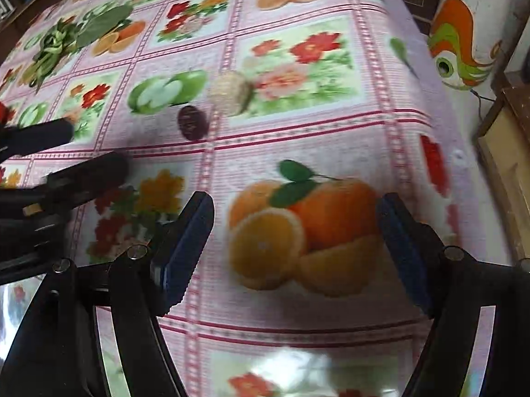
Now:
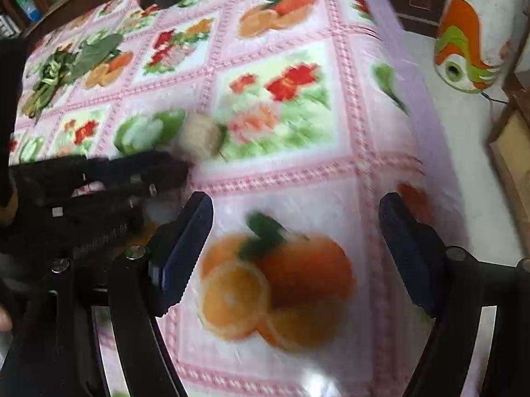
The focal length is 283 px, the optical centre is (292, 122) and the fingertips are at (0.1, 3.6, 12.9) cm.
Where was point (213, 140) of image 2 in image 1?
[242, 96]
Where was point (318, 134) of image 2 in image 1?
[343, 91]
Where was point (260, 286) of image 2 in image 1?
[292, 230]
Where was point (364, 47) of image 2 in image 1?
[381, 22]
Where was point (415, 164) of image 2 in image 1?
[432, 122]
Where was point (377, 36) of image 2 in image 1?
[390, 16]
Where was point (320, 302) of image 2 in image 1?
[353, 243]
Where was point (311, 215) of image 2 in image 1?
[341, 160]
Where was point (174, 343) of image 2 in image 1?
[197, 300]
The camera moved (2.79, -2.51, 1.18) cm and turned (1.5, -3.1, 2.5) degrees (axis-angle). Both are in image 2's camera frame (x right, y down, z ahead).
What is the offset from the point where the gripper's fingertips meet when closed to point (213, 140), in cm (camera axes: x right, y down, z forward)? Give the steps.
In image 1: (242, 96)
Lens distortion: small
Corrected for the turn = (242, 96) rotated by (-1.5, 3.1, -2.5) degrees = (257, 105)
Parallax in x = 257 - 213 = 44 px
Pixels from centre = 257 - 292 = -35 px
Depth = (focal length · move right - pixels from centre · move ahead) / parallax = (283 · 2.79 - (-35) · 1.18) / 44 = (789.57 - (-41.3)) / 44 = 830.87 / 44 = 18.9 cm
Right of the camera ≈ -5.4 cm
Down from the camera ≈ 1.3 cm
From the fingertips = (right, down, depth) - fingertips = (-5.4, 1.3, 18.9) - (0.1, 3.6, 12.9) = (-5.5, -2.3, 6.0) cm
Between the fingers? no
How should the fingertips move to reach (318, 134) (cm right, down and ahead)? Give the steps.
In image 1: (343, 91)
Lens distortion: small
Corrected for the turn = (343, 91) rotated by (-1.5, 3.1, -2.5) degrees = (358, 96)
Parallax in x = 358 - 318 = 40 px
Pixels from centre = 358 - 292 = 66 px
Depth = (focal length · move right - pixels from centre · move ahead) / parallax = (283 · 2.79 - 66 · 1.18) / 40 = (789.57 - 77.88) / 40 = 711.69 / 40 = 17.8 cm
Right of the camera = (x - centre x) · depth / focal length = (318 - 292) · 17.8 / 283 = 1.6 cm
Down from the camera = (y - centre y) · depth / focal length = (134 - 122) · 17.8 / 283 = 0.8 cm
From the fingertips = (right, down, depth) - fingertips = (1.6, 0.8, 17.8) - (0.1, 3.6, 12.9) = (1.5, -2.8, 4.9) cm
Between the fingers? no
